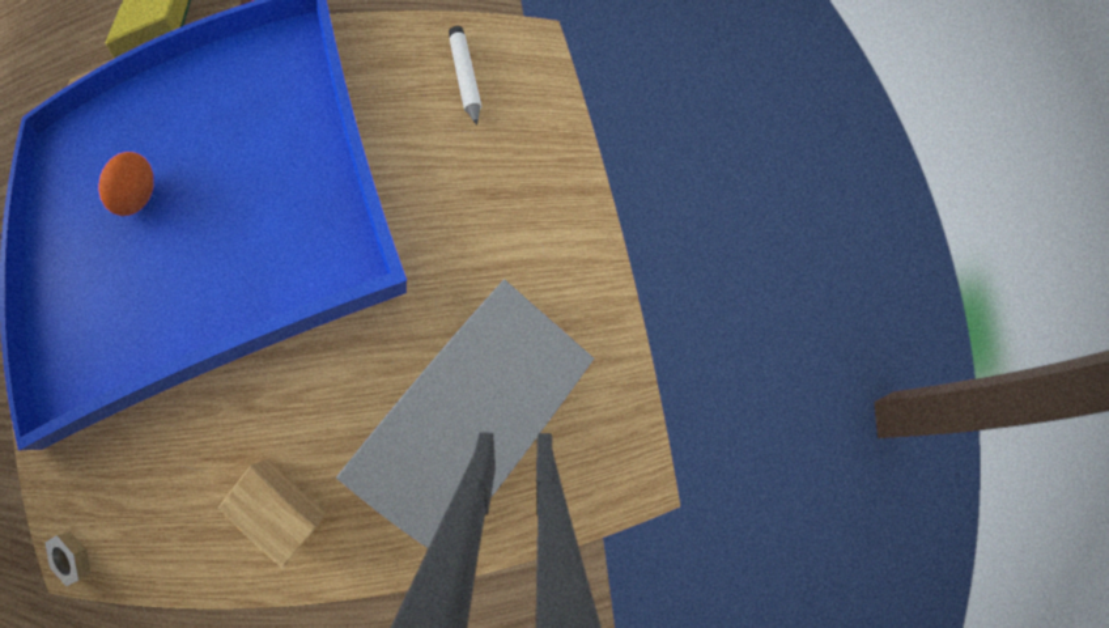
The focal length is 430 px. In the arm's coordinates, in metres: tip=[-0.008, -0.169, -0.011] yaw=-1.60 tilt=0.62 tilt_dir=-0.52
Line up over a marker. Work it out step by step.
Marker: at (464, 73)
Spot straight below the gripper: (478, 437)
Error right in the image ≈ -0.020 m
Error up in the image ≈ 0.256 m
Image right, in the arm's axes = (cos(yaw), sin(yaw)) = (cos(-1.60), sin(-1.60)) = (-0.029, -1.000)
Image up, in the arm's axes = (-sin(yaw), cos(yaw)) = (1.000, -0.029)
Move = error right × image right + error up × image up = -0.020 × (-0.029, -1.000) + 0.256 × (1.000, -0.029) = (0.257, 0.013) m
New position = tip + move = (-0.008, -0.169) + (0.257, 0.013) = (0.249, -0.156) m
Length of the move = √(0.257² + 0.013²) = 0.257 m
Lined up to begin with (within 0.02 m)? 0.257 ≥ 0.02, so no
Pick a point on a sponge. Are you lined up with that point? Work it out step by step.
Sponge: at (171, 25)
Spot straight below the gripper: (478, 437)
Error right in the image ≈ -0.292 m
Error up in the image ≈ 0.292 m
Image right, in the arm's axes = (cos(yaw), sin(yaw)) = (cos(-1.60), sin(-1.60)) = (-0.029, -1.000)
Image up, in the arm's axes = (-sin(yaw), cos(yaw)) = (1.000, -0.029)
Move = error right × image right + error up × image up = -0.292 × (-0.029, -1.000) + 0.292 × (1.000, -0.029) = (0.300, 0.284) m
New position = tip + move = (-0.008, -0.169) + (0.300, 0.284) = (0.292, 0.115) m
Length of the move = √(0.300² + 0.284²) = 0.413 m
Lined up (within 0.02 m)? 0.413 ≥ 0.02, so no
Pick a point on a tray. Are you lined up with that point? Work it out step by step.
Tray: at (204, 226)
Spot straight below the gripper: (478, 437)
Error right in the image ≈ -0.184 m
Error up in the image ≈ 0.116 m
Image right, in the arm's axes = (cos(yaw), sin(yaw)) = (cos(-1.60), sin(-1.60)) = (-0.029, -1.000)
Image up, in the arm's axes = (-sin(yaw), cos(yaw)) = (1.000, -0.029)
Move = error right × image right + error up × image up = -0.184 × (-0.029, -1.000) + 0.116 × (1.000, -0.029) = (0.121, 0.181) m
New position = tip + move = (-0.008, -0.169) + (0.121, 0.181) = (0.113, 0.012) m
Length of the move = √(0.121² + 0.181²) = 0.218 m
Lined up (within 0.02 m)? 0.218 ≥ 0.02, so no
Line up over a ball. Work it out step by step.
Ball: at (126, 183)
Spot straight below the gripper: (478, 437)
Error right in the image ≈ -0.237 m
Error up in the image ≈ 0.128 m
Image right, in the arm's axes = (cos(yaw), sin(yaw)) = (cos(-1.60), sin(-1.60)) = (-0.029, -1.000)
Image up, in the arm's axes = (-sin(yaw), cos(yaw)) = (1.000, -0.029)
Move = error right × image right + error up × image up = -0.237 × (-0.029, -1.000) + 0.128 × (1.000, -0.029) = (0.135, 0.233) m
New position = tip + move = (-0.008, -0.169) + (0.135, 0.233) = (0.127, 0.064) m
Length of the move = √(0.135² + 0.233²) = 0.269 m
Lined up to begin with (within 0.02 m)? 0.269 ≥ 0.02, so no
